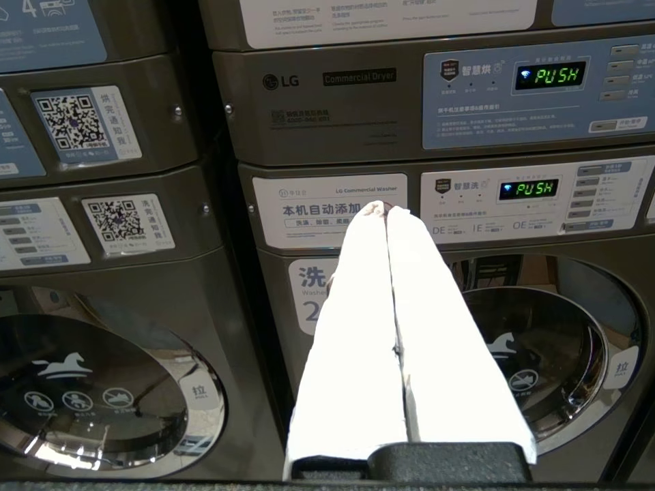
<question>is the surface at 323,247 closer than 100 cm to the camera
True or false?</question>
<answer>True.</answer>
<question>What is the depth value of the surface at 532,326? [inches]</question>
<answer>27.4 in from the camera.</answer>
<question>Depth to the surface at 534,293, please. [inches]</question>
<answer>It's about 25.6 in away.</answer>
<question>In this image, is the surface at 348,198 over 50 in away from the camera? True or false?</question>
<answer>False.</answer>
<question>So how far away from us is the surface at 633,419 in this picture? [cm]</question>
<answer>The surface at 633,419 sits about 87.9 cm away.</answer>
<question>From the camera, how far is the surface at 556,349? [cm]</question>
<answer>72.3 cm.</answer>
